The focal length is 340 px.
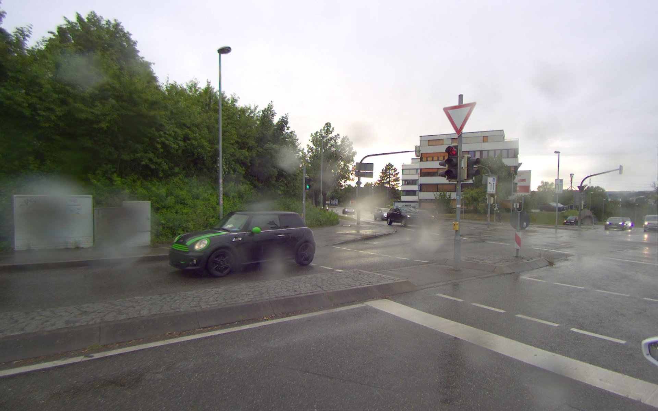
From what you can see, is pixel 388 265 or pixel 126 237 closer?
pixel 388 265

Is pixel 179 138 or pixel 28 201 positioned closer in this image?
pixel 28 201

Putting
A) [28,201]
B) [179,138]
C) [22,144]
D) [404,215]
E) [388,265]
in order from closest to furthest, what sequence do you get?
[388,265]
[28,201]
[22,144]
[179,138]
[404,215]

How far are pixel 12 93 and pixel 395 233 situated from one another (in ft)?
57.7

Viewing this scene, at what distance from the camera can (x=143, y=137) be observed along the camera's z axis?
1400 centimetres

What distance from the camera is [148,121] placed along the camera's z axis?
1445 centimetres

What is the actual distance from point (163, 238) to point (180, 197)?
344 centimetres

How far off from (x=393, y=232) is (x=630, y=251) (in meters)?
10.5

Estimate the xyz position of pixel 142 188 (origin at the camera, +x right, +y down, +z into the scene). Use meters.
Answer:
(-7.56, -0.74, 13.51)

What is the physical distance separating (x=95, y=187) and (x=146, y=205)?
2.98m

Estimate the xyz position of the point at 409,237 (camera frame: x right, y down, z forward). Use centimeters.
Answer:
(403, 148, 1753)

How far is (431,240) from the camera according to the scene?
52.7 ft

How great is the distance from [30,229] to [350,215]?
29989mm

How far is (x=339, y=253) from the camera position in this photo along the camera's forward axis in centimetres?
1086

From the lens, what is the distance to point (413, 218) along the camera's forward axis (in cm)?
2864

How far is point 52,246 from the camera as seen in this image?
1000 centimetres

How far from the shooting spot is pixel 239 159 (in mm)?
21743

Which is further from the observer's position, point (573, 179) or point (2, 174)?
point (573, 179)

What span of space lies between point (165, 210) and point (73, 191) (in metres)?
3.09

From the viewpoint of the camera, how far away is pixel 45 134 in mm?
12546

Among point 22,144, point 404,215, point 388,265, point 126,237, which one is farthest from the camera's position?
point 404,215

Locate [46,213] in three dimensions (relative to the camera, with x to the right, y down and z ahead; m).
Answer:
(-8.32, 0.16, 9.85)

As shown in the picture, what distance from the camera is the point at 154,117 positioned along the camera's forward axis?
14.7m
